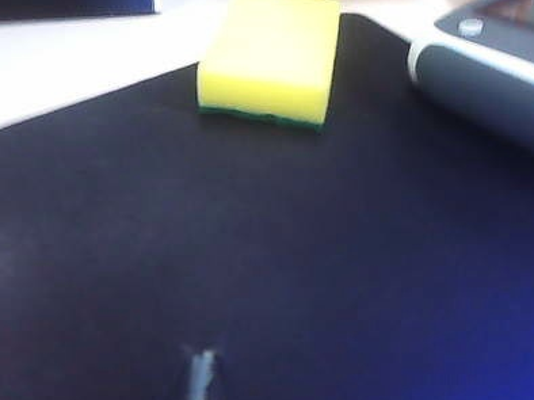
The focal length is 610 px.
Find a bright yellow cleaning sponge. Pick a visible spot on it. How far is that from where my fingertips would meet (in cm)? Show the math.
Where the fingertips would meet: at (200, 362), depth ≈ 9.5 cm
Bright yellow cleaning sponge: at (266, 67), depth ≈ 33.0 cm
Forward = object depth - fingertip depth = 33.0 - 9.5 = 23.5 cm
Right of the fingertips ≈ 1.2 cm
Down from the fingertips ≈ -6.4 cm
Distance = √(forward² + right² + down²) = √(23.5² + 1.2² + (-6.4)²) = 24.4 cm
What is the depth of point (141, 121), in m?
0.339
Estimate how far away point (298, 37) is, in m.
0.355
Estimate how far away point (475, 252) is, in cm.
27.2
